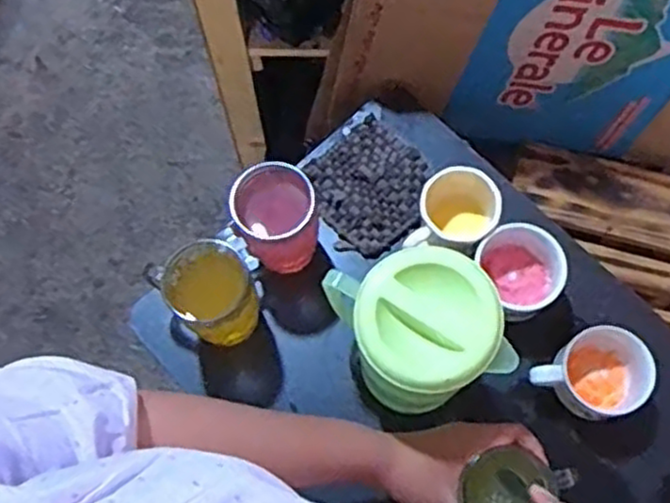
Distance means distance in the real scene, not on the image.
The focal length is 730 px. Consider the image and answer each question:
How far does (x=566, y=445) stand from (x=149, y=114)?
127.7 cm

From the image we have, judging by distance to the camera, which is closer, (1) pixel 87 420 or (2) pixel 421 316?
(1) pixel 87 420

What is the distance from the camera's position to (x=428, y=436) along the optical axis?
0.61 metres

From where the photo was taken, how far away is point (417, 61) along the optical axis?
2.639 ft

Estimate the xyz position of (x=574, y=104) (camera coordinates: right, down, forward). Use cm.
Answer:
(28.5, -17.5, 86.0)

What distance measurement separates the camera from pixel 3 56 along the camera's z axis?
1.77 metres

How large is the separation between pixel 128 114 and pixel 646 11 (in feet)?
4.09

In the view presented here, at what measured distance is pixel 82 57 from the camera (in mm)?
1676

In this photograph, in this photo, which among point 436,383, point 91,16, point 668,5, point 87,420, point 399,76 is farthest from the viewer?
point 91,16

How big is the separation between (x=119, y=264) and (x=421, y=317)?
115.6 cm

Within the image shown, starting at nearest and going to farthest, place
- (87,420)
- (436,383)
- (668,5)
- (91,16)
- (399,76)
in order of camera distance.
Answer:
(87,420) < (436,383) < (668,5) < (399,76) < (91,16)

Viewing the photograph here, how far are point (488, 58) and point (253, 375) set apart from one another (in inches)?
16.65

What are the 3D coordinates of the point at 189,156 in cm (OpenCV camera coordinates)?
(-31.8, -20.7, 161.7)

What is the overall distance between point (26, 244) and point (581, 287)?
4.100 feet

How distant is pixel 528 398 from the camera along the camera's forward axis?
28.26 inches

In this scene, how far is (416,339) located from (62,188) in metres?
1.28

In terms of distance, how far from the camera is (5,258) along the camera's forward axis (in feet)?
5.22

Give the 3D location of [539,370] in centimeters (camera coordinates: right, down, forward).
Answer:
(19.1, 11.1, 67.3)

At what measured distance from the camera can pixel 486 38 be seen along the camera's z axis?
0.77 m

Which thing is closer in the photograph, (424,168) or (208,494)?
(208,494)

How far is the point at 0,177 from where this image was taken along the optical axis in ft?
5.41

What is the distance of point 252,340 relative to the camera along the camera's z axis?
0.74 meters

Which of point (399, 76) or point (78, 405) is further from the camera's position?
point (399, 76)
